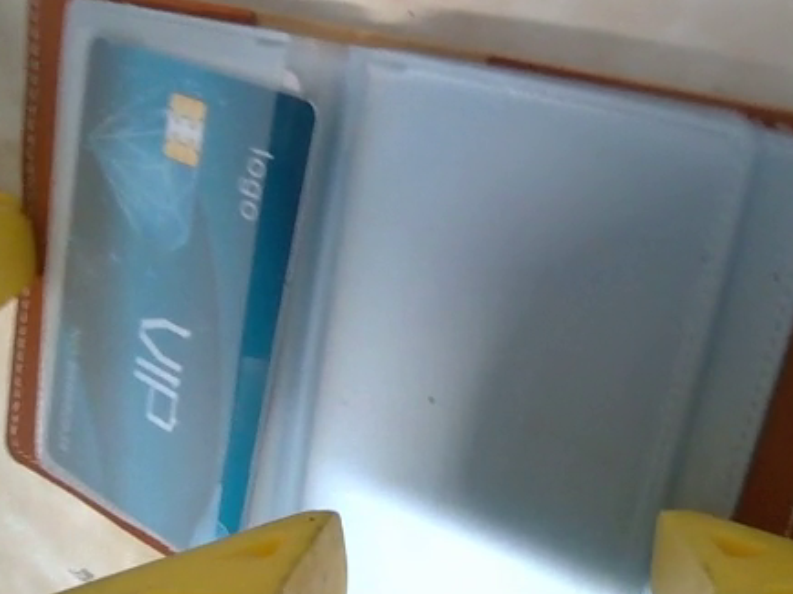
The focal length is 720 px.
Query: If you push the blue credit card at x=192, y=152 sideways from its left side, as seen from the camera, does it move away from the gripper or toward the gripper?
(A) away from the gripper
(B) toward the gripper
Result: B
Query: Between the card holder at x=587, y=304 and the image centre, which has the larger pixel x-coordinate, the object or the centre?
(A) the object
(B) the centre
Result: A
